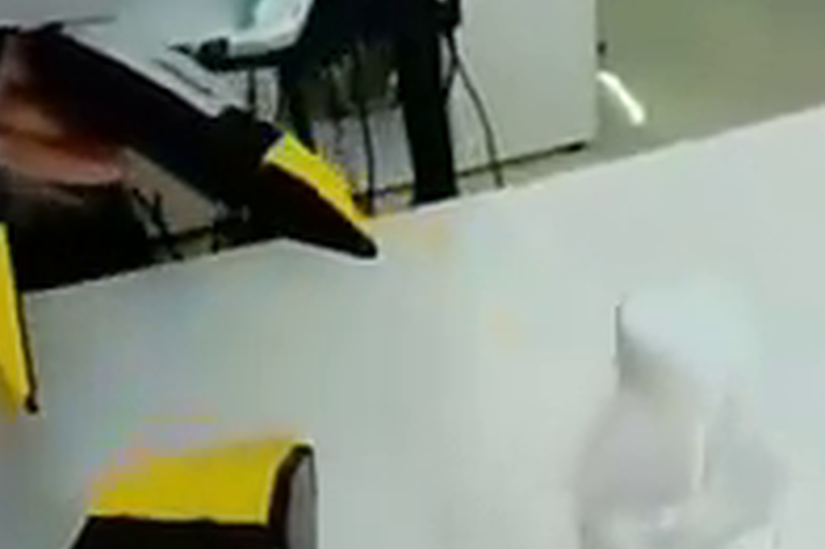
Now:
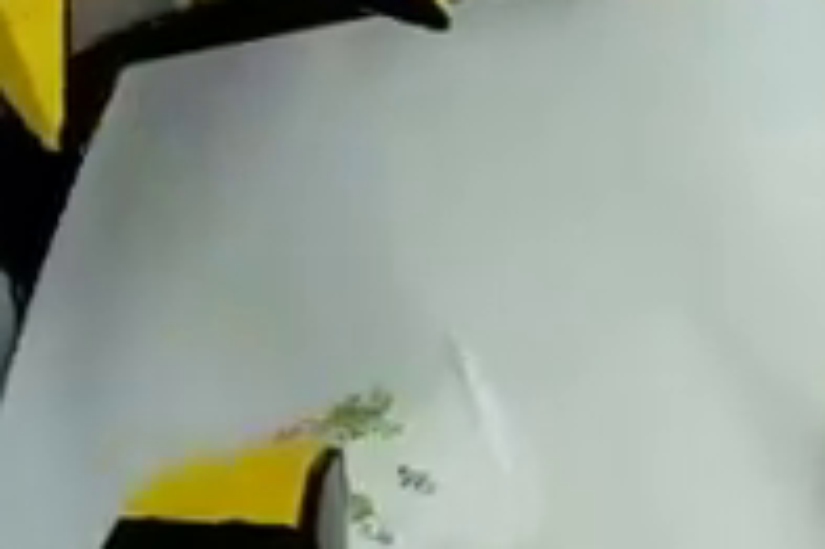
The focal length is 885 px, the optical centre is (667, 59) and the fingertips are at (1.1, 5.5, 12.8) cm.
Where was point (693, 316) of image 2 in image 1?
[454, 545]
